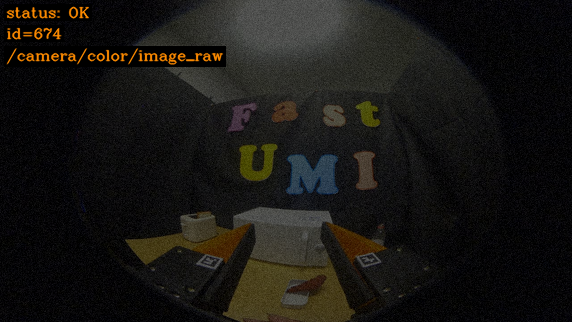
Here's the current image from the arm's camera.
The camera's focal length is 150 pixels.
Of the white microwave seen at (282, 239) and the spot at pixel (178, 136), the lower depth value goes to the white microwave seen at (282, 239).
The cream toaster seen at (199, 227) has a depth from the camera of 613 mm.
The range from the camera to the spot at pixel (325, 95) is 1124 mm.
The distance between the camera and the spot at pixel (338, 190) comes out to 918 mm.
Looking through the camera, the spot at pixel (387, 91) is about 1109 mm away.
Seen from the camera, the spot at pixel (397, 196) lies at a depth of 789 mm.
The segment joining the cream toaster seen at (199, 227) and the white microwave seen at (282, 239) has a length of 487 mm.
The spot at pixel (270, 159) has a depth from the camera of 1060 mm.
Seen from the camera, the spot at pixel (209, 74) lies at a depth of 1607 mm.
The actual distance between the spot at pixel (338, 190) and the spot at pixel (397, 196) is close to 437 mm.
